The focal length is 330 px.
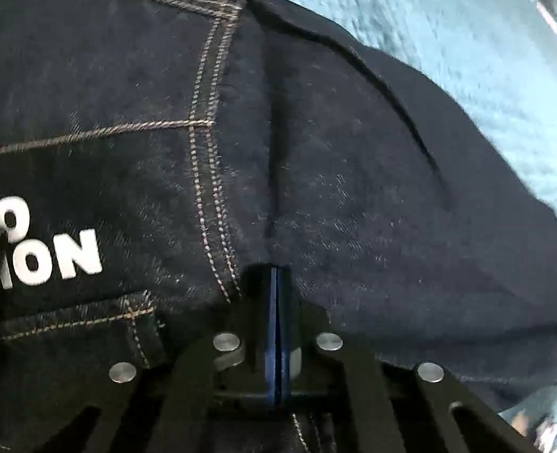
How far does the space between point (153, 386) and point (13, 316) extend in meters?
0.055

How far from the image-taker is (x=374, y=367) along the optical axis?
0.070 metres

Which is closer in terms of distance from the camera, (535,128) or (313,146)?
(313,146)

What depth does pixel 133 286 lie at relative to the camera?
9.4 centimetres

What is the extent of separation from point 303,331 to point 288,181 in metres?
0.056

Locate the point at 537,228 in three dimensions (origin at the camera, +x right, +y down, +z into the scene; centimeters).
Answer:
(18.3, 0.6, 17.8)

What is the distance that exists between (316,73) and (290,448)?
6.03 inches

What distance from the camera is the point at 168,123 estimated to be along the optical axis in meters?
0.106

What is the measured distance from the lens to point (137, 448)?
53 mm

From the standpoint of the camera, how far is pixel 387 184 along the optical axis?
13.4 cm

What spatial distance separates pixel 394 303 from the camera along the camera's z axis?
0.129m

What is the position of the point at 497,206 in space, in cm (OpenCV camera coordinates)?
(13.0, -0.9, 16.3)

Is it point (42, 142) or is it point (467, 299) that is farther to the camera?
point (467, 299)

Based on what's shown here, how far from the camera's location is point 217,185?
0.361ft

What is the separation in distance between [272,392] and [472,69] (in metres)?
0.253

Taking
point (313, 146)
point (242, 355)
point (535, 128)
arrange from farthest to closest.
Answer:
point (535, 128), point (313, 146), point (242, 355)

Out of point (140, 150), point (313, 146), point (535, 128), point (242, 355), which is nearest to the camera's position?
point (242, 355)

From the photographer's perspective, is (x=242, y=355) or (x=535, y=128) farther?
(x=535, y=128)

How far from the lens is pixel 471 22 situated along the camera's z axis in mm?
227

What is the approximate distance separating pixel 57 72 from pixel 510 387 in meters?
0.280

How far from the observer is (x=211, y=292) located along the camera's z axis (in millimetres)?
104

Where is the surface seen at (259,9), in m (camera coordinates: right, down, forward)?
(-0.009, -0.102, 0.130)

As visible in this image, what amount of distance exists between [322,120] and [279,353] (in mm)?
91
